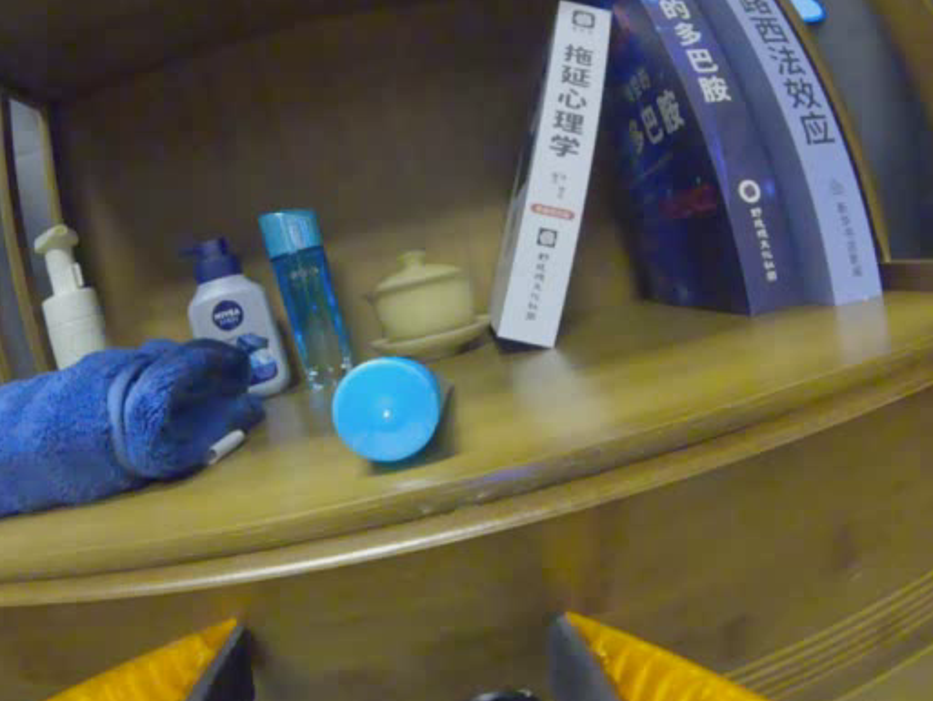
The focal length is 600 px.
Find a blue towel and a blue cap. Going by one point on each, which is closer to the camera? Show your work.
Blue towel: at (100, 426), depth ≈ 19.8 cm
Blue cap: at (391, 394), depth ≈ 17.0 cm
Compare the depths: 17.0 < 19.8
Closer to the camera: blue cap
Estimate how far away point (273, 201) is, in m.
0.470
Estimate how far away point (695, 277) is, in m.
0.334
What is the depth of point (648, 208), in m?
0.372
